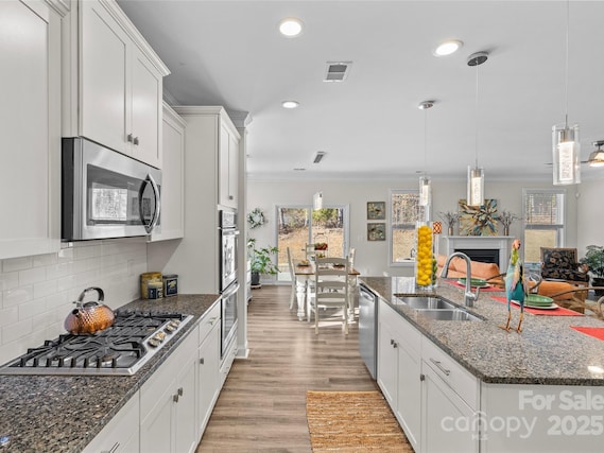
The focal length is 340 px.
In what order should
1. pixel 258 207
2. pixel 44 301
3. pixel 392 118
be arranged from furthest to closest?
pixel 258 207
pixel 392 118
pixel 44 301

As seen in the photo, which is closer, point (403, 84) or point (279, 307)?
point (403, 84)

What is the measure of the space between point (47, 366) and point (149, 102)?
1396mm

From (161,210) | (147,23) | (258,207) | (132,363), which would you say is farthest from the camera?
(258,207)

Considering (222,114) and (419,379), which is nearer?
(419,379)

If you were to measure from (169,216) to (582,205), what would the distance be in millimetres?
9463

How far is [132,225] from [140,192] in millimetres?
190

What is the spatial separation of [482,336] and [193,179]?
90.6 inches

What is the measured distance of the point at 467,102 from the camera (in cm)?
331

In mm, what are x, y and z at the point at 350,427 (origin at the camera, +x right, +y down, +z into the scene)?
(354, 1467, 2505)

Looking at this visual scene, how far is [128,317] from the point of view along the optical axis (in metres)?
2.03

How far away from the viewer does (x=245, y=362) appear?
3575mm

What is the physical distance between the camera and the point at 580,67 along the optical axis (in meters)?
2.58

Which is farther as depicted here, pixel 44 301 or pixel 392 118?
pixel 392 118

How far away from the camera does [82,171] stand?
4.14ft

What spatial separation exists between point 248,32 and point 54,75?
1.19 m

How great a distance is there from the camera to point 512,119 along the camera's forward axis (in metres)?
3.84

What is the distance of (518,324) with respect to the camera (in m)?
1.91

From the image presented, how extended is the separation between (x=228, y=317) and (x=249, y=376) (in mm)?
655

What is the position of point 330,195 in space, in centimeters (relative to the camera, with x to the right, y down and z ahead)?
(68, -75, 828)

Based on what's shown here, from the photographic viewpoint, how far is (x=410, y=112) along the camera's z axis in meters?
3.60

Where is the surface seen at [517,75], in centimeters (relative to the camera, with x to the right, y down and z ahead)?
(167, -117, 272)

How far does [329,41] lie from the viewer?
2.15 metres
